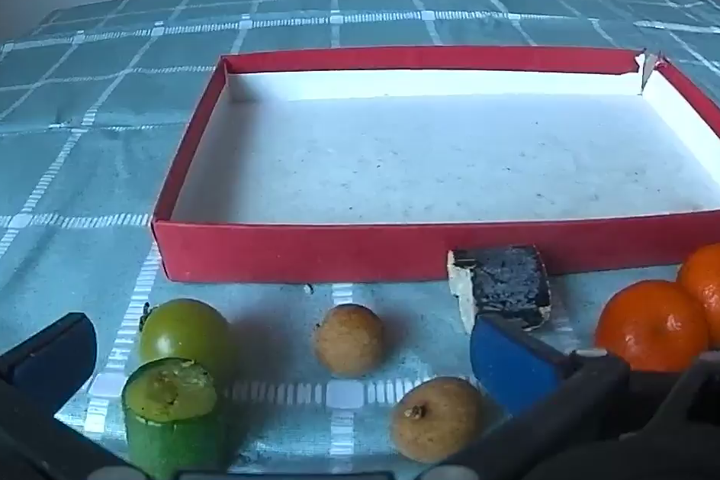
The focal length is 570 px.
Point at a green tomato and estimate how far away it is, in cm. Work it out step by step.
Location: (179, 328)
Opposite edges: (141, 326), (232, 344)
Size in the image = √((232 − 141)² + (344 − 326)²) = 93 px
True size ≈ 3.2 cm
Depth = focal length × true size / size in the image = 570 × 3.2 / 93 = 19.6 cm
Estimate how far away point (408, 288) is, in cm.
23.3
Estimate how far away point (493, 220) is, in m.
0.264
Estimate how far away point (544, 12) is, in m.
0.543
